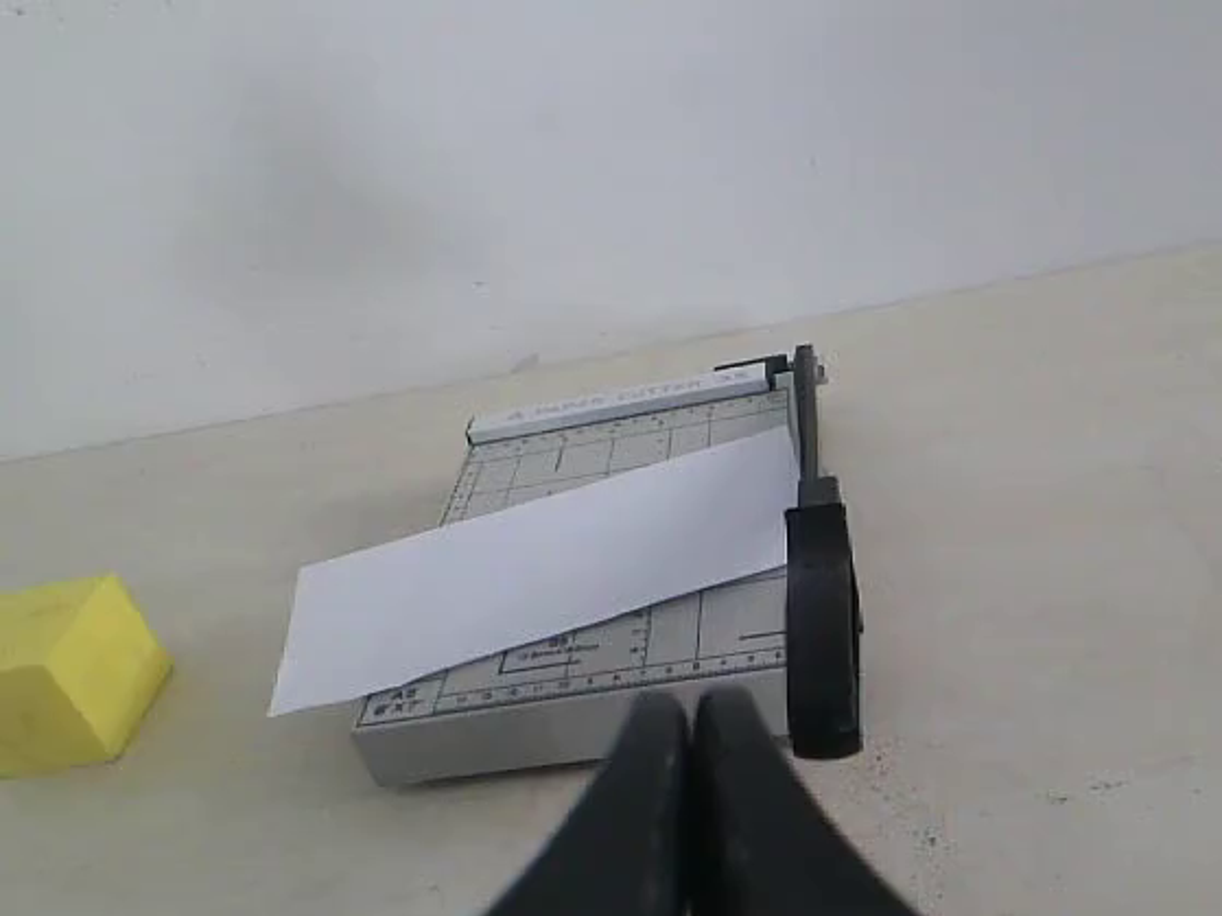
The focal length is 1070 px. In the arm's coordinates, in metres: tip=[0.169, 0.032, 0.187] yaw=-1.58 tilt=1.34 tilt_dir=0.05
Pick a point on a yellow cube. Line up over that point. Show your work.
Yellow cube: pixel (73, 667)
Where the gripper would land: below the picture
Error right in the picture ≈ -0.314 m
Error up in the picture ≈ 0.263 m
Picture right, in the arm's axes = (cos(yaw), sin(yaw)) = (cos(-1.58), sin(-1.58)) = (-0.009, -1.000)
Picture up, in the arm's axes = (-sin(yaw), cos(yaw)) = (1.000, -0.009)
Move = error right · picture right + error up · picture up = -0.314 · (-0.009, -1.000) + 0.263 · (1.000, -0.009) = (0.266, 0.312) m
Goal = tip + move = (0.169, 0.032) + (0.266, 0.312) = (0.435, 0.344) m
Length of the move = √(0.266² + 0.312²) = 0.410 m
Already lined up (within 0.02 m)? 0.410 ≥ 0.02, so no
